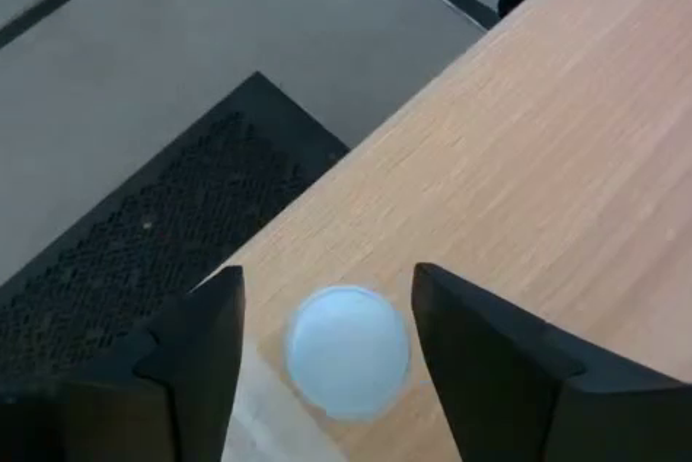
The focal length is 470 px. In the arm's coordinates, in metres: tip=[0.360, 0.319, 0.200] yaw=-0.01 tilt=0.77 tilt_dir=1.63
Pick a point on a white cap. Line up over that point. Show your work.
White cap: pixel (346, 337)
Going straight down, the gripper lands at: (328, 286)
Error right in the picture ≈ 0.003 m
Error up in the picture ≈ -0.012 m
Picture right, in the arm's axes = (cos(yaw), sin(yaw)) = (cos(-0.01), sin(-0.01)) = (1.000, -0.010)
Picture up, in the arm's axes = (-sin(yaw), cos(yaw)) = (0.010, 1.000)
Move = error right × picture right + error up × picture up = 0.003 × (1.000, -0.010) + (-0.012) × (0.010, 1.000) = (0.003, -0.012) m
New position = tip + move = (0.360, 0.319) + (0.003, -0.012) = (0.363, 0.307) m
Length of the move = √(0.003² + (-0.012)²) = 0.012 m
Lined up to begin with (within 0.02 m)? 0.012 < 0.02, so yes
